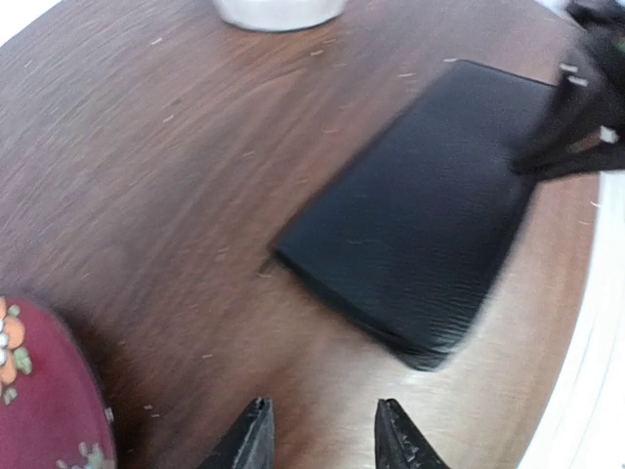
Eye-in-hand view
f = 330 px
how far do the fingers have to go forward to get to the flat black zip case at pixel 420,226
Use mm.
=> Roughly 90 mm
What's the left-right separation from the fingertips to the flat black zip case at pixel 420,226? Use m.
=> 0.049 m to the right
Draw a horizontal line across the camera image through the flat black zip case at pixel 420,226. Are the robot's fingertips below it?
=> Yes
